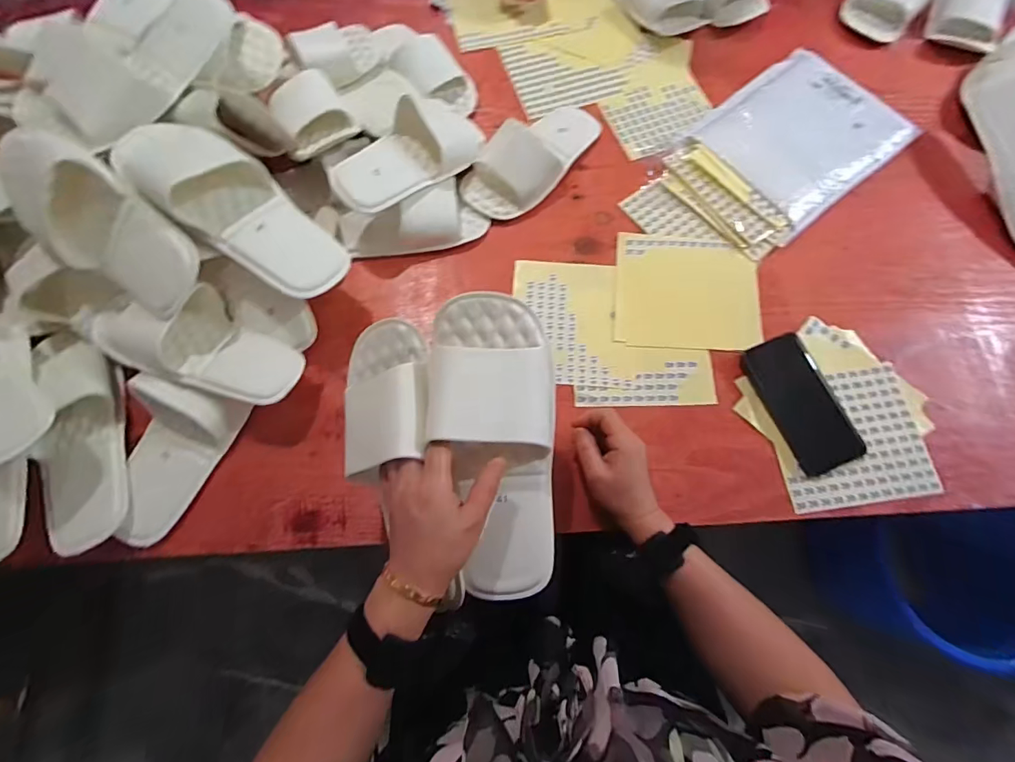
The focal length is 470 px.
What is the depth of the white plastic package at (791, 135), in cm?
67.9
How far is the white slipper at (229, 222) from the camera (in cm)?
51.1
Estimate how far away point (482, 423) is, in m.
0.39
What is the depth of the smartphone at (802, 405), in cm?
56.1
